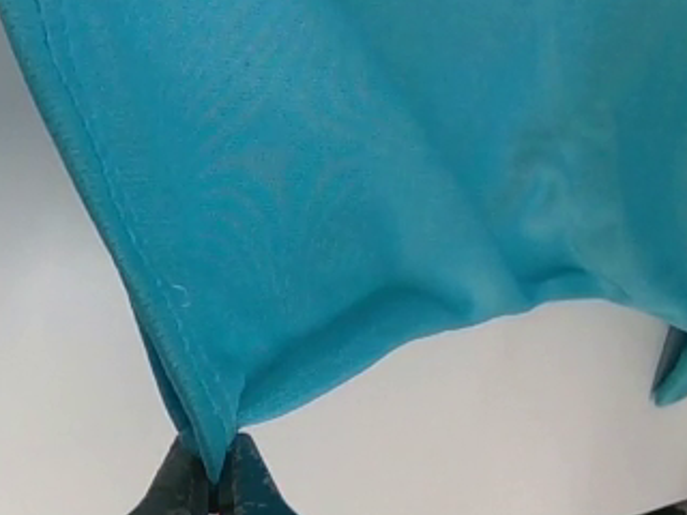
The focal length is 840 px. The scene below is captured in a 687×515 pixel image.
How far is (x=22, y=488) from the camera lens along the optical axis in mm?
240

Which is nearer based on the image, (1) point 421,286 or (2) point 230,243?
(2) point 230,243

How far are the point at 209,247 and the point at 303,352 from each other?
5.4cm

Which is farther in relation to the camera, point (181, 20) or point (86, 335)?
point (86, 335)

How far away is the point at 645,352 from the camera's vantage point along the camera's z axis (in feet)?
1.399

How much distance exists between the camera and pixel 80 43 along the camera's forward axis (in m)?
0.205

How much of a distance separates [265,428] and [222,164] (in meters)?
0.103

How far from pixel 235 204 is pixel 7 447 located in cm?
9.8

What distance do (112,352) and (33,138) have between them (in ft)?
0.227

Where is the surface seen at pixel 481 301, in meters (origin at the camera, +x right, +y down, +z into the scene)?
(0.051, 0.017, 0.325)

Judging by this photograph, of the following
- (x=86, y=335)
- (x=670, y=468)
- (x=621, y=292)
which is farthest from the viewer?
(x=670, y=468)

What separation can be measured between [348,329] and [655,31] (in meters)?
0.166

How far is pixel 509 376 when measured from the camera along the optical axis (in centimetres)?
36.9

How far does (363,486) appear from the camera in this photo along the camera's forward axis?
33.4 cm

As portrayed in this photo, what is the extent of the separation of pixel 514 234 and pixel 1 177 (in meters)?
0.192

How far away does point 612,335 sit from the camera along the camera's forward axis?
406 mm

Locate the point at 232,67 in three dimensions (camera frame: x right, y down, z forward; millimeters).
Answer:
(-30, -51, 229)

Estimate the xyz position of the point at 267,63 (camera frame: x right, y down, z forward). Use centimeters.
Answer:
(-2.1, -5.3, 23.5)

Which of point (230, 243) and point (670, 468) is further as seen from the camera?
point (670, 468)

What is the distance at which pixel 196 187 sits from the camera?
234 millimetres

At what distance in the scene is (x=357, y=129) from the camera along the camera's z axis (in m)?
0.261

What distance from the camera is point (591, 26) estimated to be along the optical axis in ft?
1.046

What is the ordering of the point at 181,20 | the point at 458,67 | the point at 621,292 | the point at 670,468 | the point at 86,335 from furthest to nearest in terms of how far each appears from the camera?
the point at 670,468, the point at 621,292, the point at 458,67, the point at 86,335, the point at 181,20
